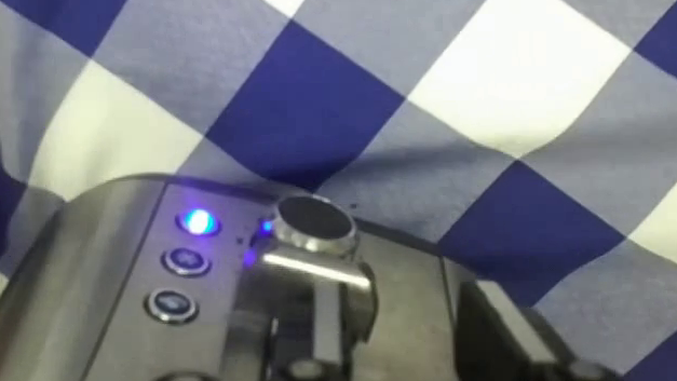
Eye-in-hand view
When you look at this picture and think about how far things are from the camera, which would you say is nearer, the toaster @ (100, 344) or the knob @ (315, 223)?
the toaster
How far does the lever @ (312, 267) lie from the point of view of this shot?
It's roughly 17.6 centimetres from the lens.
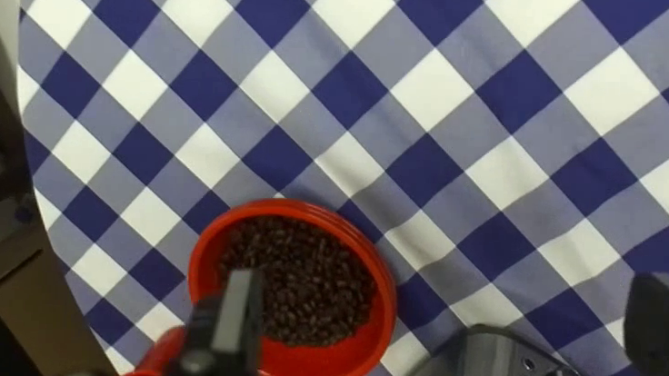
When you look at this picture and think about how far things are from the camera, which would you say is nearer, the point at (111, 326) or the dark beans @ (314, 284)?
the dark beans @ (314, 284)
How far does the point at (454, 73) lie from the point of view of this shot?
It's roughly 47.4 centimetres from the lens.
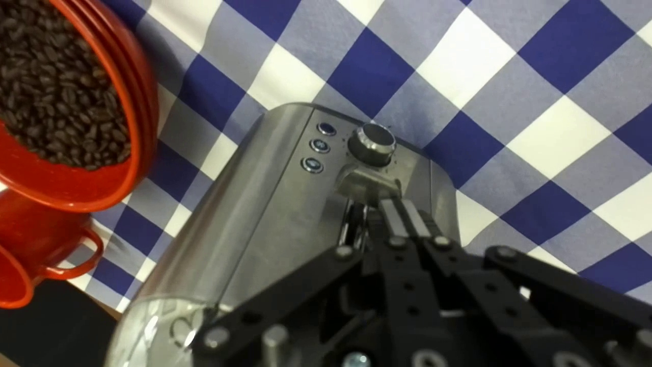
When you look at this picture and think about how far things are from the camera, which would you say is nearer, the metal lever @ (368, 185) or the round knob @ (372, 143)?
the metal lever
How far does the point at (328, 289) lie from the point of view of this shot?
It's roughly 10.4 centimetres from the lens.
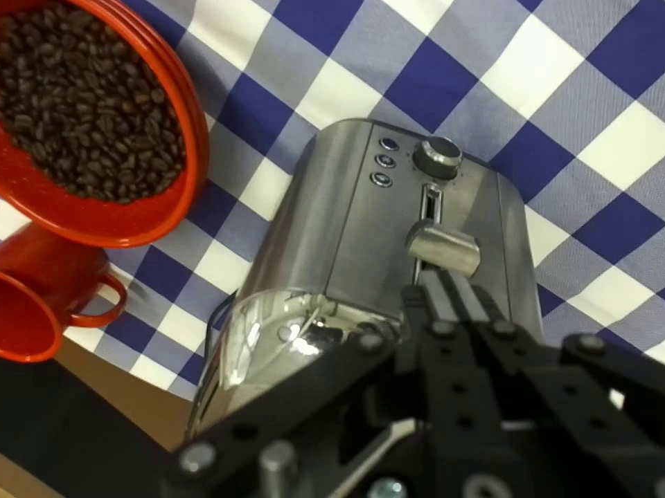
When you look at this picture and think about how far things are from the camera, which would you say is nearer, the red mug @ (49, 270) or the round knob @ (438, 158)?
the round knob
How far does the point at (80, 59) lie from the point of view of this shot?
It's roughly 30.9 centimetres from the lens.
